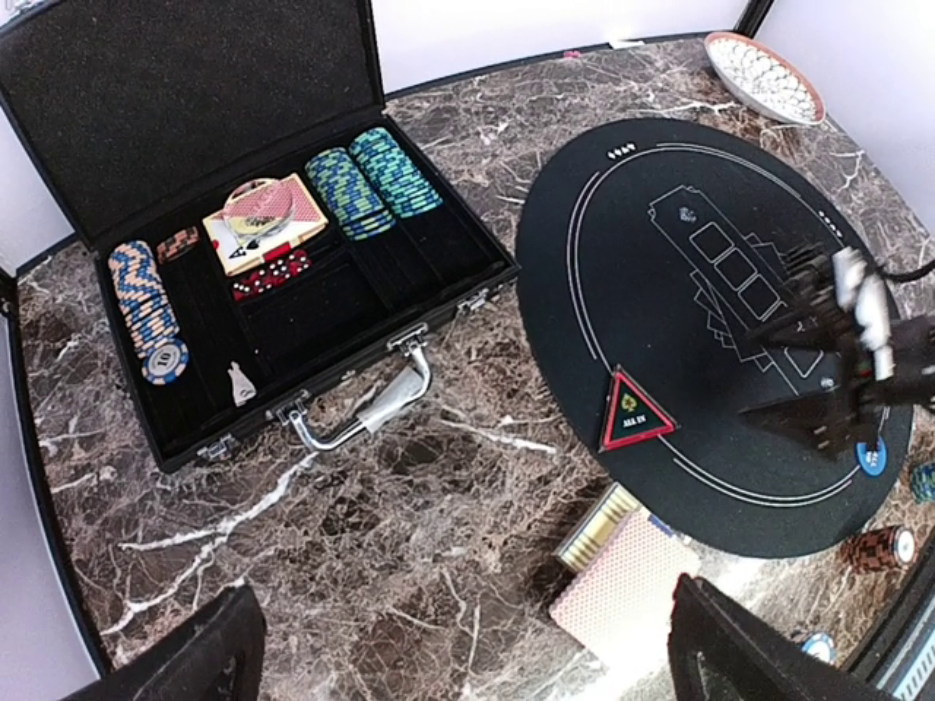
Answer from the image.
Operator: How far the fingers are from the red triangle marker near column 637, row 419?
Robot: The fingertips are 0.298 meters from the red triangle marker near column 637, row 419.
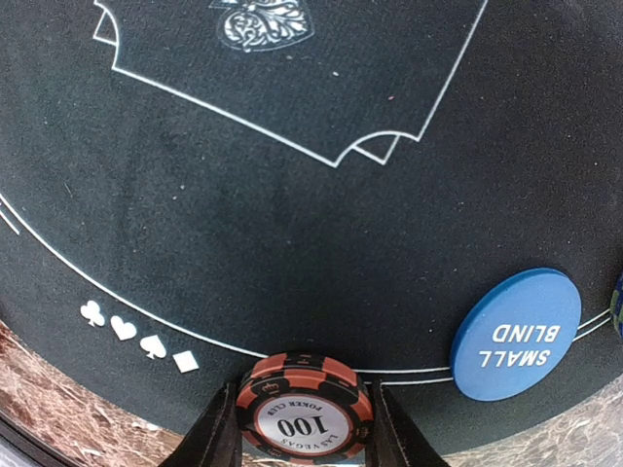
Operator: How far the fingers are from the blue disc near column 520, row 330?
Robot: The fingertips are 0.069 meters from the blue disc near column 520, row 330.
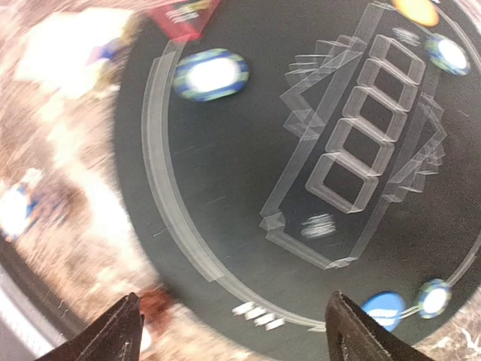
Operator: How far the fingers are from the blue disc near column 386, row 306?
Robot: The fingertips are 0.185 meters from the blue disc near column 386, row 306.
